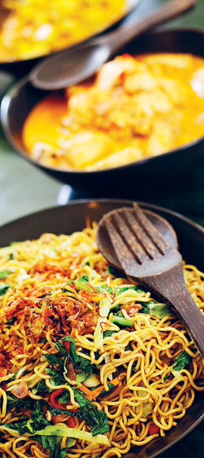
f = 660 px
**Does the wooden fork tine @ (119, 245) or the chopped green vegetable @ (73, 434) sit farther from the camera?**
The wooden fork tine is the farther one.

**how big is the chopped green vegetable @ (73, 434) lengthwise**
Best guess, 2.1 inches.

